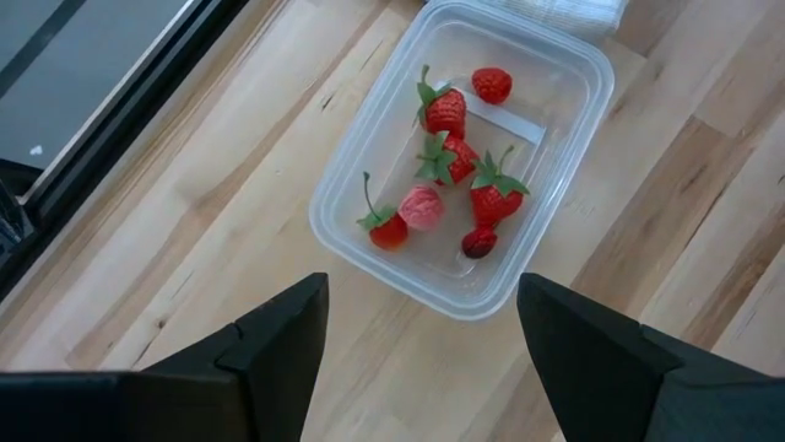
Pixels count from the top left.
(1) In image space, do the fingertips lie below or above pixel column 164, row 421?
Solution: Above
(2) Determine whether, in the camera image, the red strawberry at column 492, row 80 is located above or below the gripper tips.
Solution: Above
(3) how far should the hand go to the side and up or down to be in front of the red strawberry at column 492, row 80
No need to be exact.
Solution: Right 2 in and up 2 in
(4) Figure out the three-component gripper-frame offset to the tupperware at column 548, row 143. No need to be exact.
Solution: Right 4 in, up 1 in and forward 7 in
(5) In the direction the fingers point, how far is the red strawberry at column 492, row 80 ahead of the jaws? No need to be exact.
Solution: Roughly 7 in
